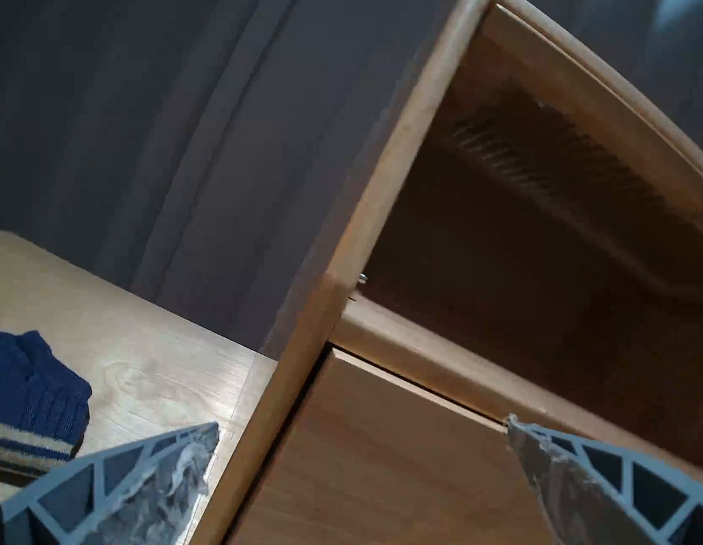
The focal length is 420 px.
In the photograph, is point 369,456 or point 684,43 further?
point 684,43

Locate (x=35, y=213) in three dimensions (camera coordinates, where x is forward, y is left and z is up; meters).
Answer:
(0.883, 0.718, 0.144)

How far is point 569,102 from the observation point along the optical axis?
22.2cm

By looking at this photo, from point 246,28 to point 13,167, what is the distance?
24.18 inches

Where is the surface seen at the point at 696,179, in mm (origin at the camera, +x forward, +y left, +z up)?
(229, -215, 62)

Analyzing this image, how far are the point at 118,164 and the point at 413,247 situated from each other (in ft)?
2.411

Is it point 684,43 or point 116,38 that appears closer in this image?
point 116,38

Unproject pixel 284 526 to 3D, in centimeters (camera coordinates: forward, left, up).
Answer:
(17.6, 3.2, -11.6)

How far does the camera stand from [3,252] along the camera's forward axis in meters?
0.444

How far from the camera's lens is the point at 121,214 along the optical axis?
3.016 ft

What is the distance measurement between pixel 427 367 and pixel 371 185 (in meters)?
0.082

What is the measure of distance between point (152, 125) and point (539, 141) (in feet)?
2.886

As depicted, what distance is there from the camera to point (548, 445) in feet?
0.283

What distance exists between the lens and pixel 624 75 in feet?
3.691

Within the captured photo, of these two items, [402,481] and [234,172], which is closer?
[402,481]

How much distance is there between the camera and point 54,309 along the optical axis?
0.393 meters

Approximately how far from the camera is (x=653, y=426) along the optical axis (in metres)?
0.376

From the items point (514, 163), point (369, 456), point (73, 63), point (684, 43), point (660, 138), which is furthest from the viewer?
point (684, 43)

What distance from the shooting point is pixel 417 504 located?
179 mm

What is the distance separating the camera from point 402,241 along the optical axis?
53.7 cm

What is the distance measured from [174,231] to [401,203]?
2.042 ft

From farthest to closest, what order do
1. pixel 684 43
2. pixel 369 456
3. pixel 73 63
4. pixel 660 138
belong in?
pixel 684 43 → pixel 73 63 → pixel 660 138 → pixel 369 456

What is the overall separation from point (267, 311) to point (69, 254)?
1.535 feet
